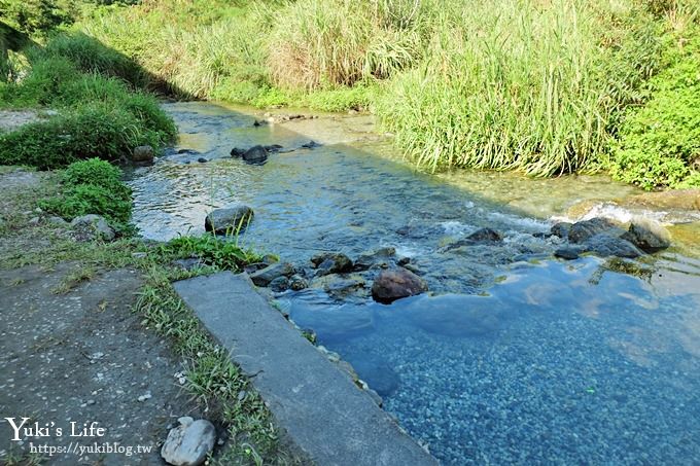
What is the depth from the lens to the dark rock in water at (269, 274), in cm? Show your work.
Edges: (253, 282), (292, 264)
Real size across the line of sight: about 38.7 cm
Size in the image = sqrt((292 - 253)^2 + (282 - 264)^2) = 43 px
Focal length: about 490 px
Depth = focal length * real size / size in the image = 490 * 38.7 / 43 = 441.0 cm
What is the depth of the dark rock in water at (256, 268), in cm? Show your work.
Edges: (245, 272), (268, 262)
Real size across the line of sight: about 23.2 cm
Size in the image = sqrt((268 - 245)^2 + (272 - 262)^2) = 25 px
Depth = focal length * real size / size in the image = 490 * 23.2 / 25 = 454.7 cm
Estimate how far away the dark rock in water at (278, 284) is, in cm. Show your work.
Edges: (267, 286), (289, 286)
Real size across the line of sight: about 19.2 cm
Size in the image = 289 - 267 = 22 px
Depth = focal length * real size / size in the image = 490 * 19.2 / 22 = 427.6 cm
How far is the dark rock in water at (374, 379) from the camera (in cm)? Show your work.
Edges: (356, 358), (393, 392)
Real size across the line of sight: about 32.2 cm
Size in the image = sqrt((393 - 356)^2 + (392 - 358)^2) = 50 px
Depth = focal length * real size / size in the image = 490 * 32.2 / 50 = 315.6 cm
